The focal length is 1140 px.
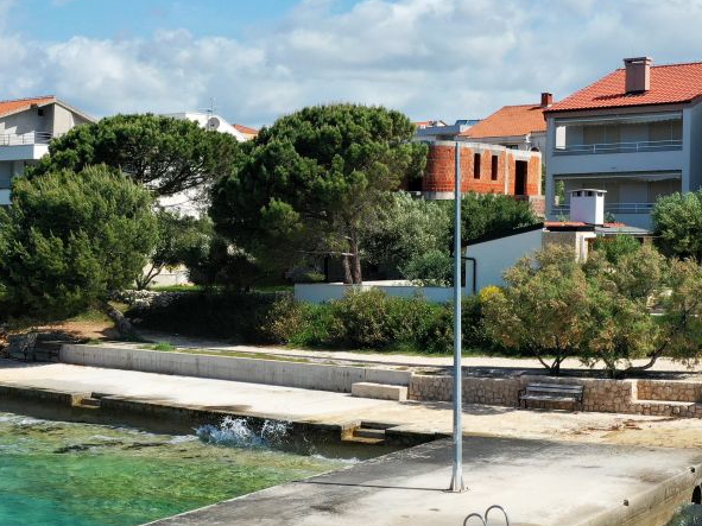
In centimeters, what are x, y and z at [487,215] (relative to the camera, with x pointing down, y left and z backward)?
(-190, -548, -4555)

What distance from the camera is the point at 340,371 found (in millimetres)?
32809

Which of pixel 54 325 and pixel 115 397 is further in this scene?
pixel 54 325

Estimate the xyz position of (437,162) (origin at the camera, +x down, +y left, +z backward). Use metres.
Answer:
(-4.68, -4.04, -53.08)

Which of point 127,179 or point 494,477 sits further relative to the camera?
point 127,179

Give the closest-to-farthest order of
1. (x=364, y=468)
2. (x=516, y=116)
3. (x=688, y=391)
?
(x=364, y=468) < (x=688, y=391) < (x=516, y=116)

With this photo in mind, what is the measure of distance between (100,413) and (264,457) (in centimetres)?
818

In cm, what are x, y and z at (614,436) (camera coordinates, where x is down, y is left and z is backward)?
(385, -585, -2489)

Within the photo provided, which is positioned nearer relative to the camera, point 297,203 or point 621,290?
point 621,290

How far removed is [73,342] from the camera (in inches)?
1670

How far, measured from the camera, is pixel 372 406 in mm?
29523

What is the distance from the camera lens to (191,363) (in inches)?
1462

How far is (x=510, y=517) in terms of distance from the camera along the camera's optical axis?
17191 millimetres

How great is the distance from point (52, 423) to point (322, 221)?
14081 mm

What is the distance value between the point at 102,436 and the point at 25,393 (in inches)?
244

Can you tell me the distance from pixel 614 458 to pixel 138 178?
35130 millimetres

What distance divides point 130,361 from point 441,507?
23.2 m

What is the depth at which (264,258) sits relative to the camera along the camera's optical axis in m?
43.0

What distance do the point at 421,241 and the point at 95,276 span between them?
41.3 feet

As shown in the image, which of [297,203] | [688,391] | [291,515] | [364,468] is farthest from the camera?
[297,203]

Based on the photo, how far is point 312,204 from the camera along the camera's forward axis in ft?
139

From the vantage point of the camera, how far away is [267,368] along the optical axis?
1365 inches

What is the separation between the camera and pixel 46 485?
78.6ft
